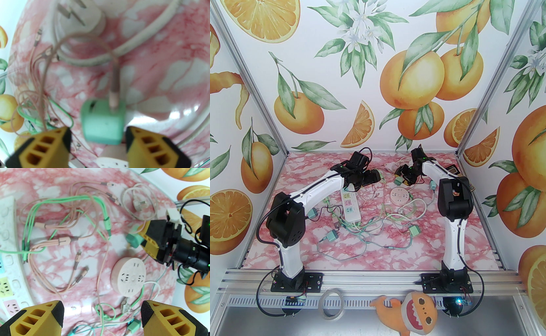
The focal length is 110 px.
Compared with the fingertips, the white three-prong plug located at (78,14) sits off to the side by 2.2 centimetres to the left.
In the end effector's frame, the green plug located at (102,121)'s up/down displacement from the approach line is 1.3 centimetres up.
Along the gripper's pointing direction, the white three-prong plug located at (78,14) lies ahead of the fingertips by 5.7 centimetres.
The sideways correction needed to align the end effector with the green plug located at (102,121) is 0.1 centimetres to the right.
For the fingers to point right at the white three-prong plug located at (78,14), the wrist-cam view says move up.
